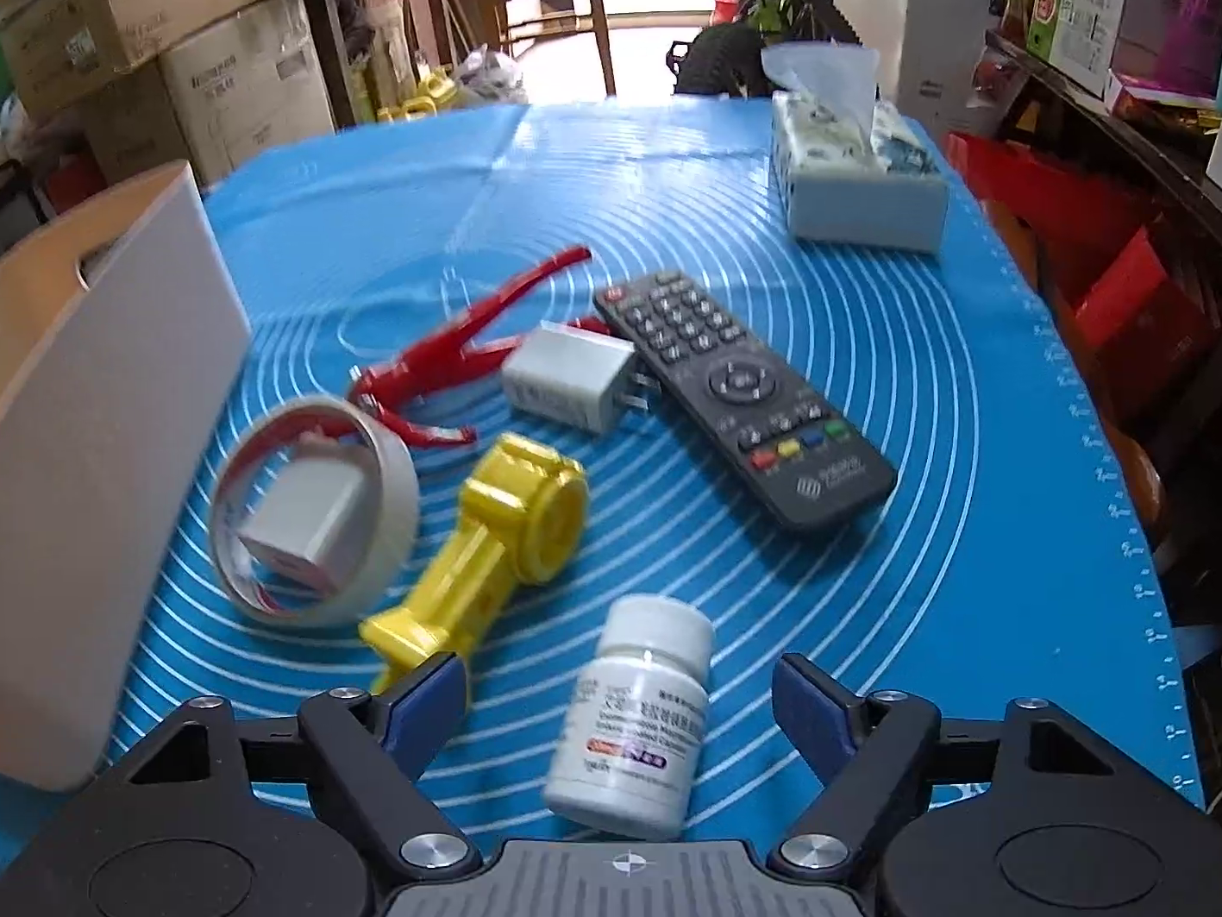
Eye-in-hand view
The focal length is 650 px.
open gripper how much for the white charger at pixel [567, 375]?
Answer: 5.0 cm
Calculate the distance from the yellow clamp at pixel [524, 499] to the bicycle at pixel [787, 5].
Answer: 97.4 cm
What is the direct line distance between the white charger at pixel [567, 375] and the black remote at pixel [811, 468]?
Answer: 10.0 cm
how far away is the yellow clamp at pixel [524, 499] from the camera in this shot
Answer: 18.7 cm
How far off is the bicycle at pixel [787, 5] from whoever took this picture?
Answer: 72.5 cm
